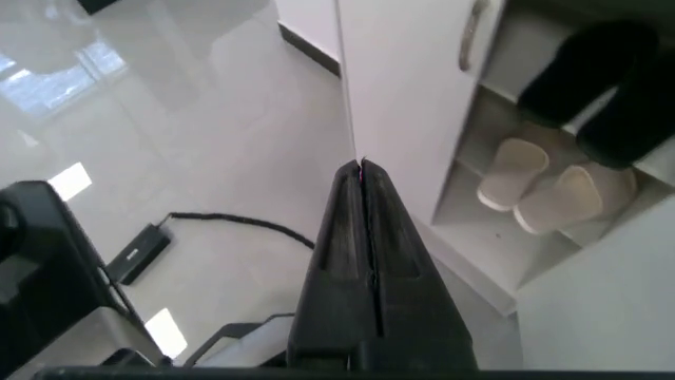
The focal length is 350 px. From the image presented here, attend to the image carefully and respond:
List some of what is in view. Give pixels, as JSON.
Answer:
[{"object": "black cable", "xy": [233, 219]}, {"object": "beige slippers", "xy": [548, 185]}]

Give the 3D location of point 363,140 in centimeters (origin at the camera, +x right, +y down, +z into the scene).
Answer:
(6.9, -12.2, 88.9)

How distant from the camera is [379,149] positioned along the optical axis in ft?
2.82

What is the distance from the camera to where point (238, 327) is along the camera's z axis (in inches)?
37.46

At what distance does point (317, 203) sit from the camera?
1121 millimetres

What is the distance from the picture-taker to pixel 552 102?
1.578ft

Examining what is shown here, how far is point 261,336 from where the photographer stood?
2.891ft

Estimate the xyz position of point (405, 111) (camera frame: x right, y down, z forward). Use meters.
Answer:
(0.133, -0.149, 0.667)

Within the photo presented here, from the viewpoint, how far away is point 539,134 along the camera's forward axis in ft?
2.31

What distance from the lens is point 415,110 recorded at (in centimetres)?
64.2

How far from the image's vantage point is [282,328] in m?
0.87
